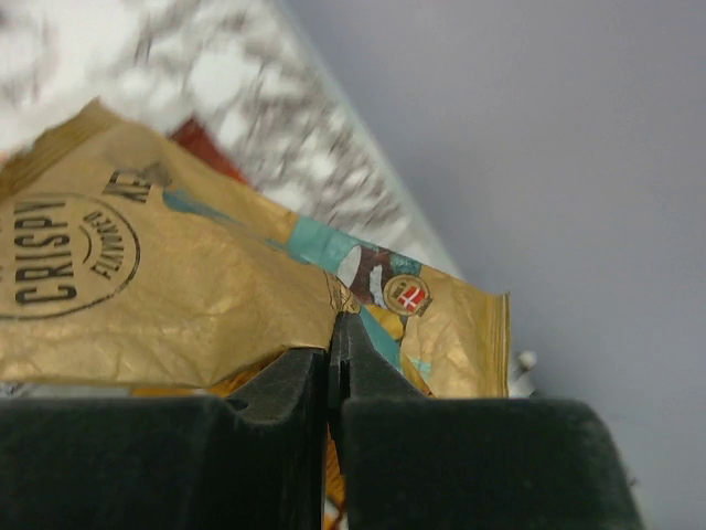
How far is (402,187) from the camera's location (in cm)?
37.5

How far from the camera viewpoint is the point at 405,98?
0.344 meters

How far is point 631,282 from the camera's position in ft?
0.961

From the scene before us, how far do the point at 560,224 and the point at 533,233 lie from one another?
0.025 m

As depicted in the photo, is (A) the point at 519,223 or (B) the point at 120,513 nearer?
(B) the point at 120,513

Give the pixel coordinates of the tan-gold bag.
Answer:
[167, 287]

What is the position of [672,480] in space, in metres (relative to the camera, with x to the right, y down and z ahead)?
(0.279, 0.188, 0.377)

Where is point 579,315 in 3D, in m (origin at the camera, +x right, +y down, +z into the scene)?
(0.179, 0.038, 0.343)

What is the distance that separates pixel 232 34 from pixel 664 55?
0.281 meters

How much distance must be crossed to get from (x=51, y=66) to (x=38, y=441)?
32.7 centimetres

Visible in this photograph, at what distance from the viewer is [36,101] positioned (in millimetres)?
267

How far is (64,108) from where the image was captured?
272 mm

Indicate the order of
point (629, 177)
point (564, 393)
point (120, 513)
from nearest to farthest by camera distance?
point (120, 513) < point (629, 177) < point (564, 393)

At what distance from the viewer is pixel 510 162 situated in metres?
0.311

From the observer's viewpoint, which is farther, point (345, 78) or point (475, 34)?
point (345, 78)

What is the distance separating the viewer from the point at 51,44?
275 mm

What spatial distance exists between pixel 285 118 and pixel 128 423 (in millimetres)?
330

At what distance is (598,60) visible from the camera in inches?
9.13
